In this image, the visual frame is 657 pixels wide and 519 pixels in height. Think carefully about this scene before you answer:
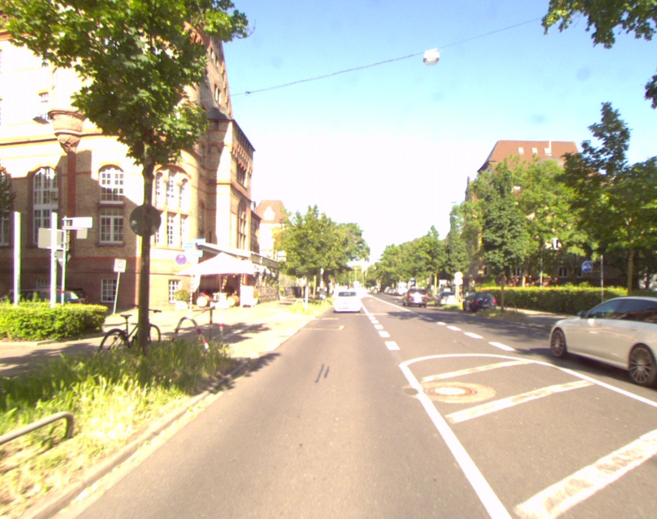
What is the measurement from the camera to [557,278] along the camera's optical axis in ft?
187

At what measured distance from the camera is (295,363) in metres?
10.1

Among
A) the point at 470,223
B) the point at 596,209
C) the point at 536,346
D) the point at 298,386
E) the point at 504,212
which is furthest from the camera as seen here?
the point at 470,223

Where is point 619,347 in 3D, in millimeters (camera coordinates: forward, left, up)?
(7603, -5030, -1522)

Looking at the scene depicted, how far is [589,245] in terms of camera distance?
49.9 metres

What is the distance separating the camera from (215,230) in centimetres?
4209

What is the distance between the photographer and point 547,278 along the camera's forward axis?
57010mm

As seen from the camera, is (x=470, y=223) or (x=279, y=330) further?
(x=470, y=223)

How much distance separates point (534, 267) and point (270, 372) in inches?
1951

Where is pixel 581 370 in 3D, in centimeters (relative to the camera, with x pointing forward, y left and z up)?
(891, -512, -224)

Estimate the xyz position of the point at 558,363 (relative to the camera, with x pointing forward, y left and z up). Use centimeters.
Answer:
(991, -516, -234)

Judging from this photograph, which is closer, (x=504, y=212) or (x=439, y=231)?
(x=504, y=212)

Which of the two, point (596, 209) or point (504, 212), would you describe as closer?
point (596, 209)

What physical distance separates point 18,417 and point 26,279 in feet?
101

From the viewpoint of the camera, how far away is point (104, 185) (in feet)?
116

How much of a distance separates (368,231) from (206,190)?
121 ft

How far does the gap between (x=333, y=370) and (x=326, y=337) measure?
567 cm

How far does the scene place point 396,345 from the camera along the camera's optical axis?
1277 centimetres

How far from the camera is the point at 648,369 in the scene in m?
6.83

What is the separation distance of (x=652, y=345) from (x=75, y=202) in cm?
3121

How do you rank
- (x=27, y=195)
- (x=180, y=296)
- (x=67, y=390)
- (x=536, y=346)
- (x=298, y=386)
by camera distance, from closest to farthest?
(x=67, y=390) → (x=298, y=386) → (x=536, y=346) → (x=180, y=296) → (x=27, y=195)

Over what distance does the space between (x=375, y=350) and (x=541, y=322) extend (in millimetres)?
14961

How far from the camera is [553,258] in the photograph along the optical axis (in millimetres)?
49057
